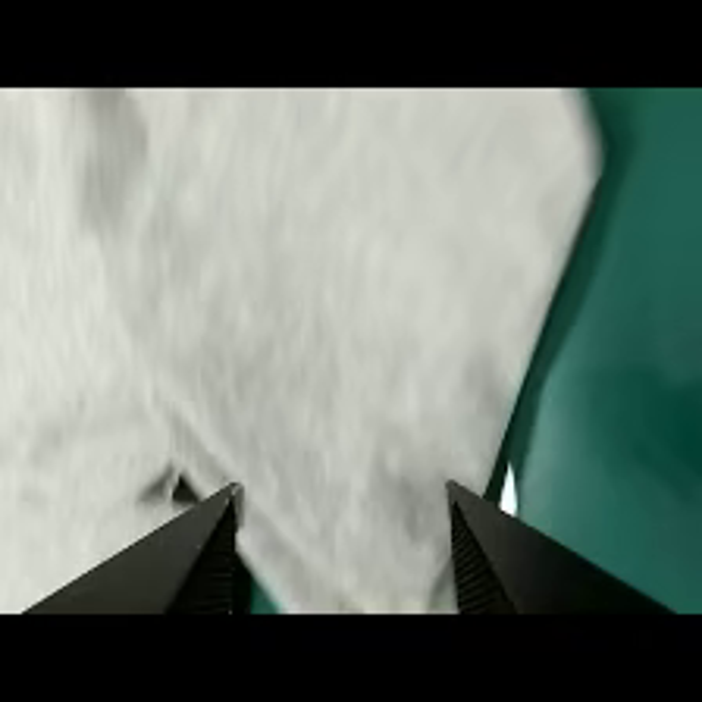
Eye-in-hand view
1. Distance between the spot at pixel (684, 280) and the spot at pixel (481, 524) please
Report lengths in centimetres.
10.1
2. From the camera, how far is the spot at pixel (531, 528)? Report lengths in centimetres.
14.2
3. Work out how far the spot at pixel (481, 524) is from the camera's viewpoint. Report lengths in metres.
0.149
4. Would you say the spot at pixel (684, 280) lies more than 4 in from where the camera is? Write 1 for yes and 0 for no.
1
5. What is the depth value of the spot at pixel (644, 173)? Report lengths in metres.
0.198
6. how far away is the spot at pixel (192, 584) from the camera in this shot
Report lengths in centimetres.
12.8
